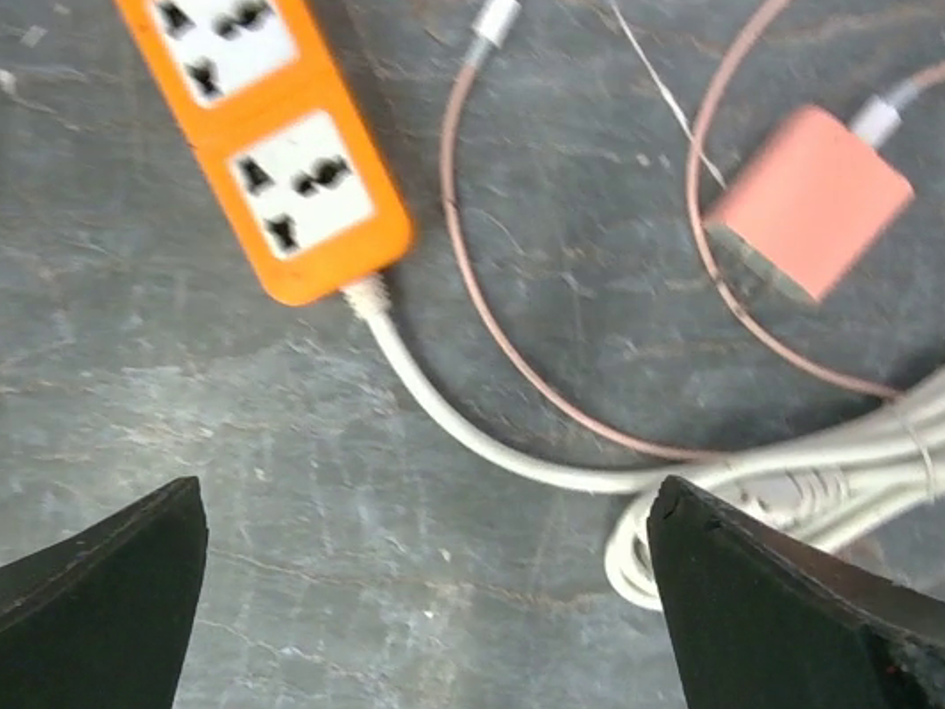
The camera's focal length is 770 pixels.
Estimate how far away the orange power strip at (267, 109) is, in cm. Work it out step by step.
Real size: about 5.0 cm
Endpoints: (192, 148), (341, 73)
Size in pixels = sqrt((341 - 192)^2 + (148 - 73)^2) = 167 px
Depth = focal length * real size / size in pixels = 770 * 5.0 / 167 = 23.1 cm
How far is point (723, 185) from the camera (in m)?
0.251
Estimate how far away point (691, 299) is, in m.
0.258
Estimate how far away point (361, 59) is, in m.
0.249
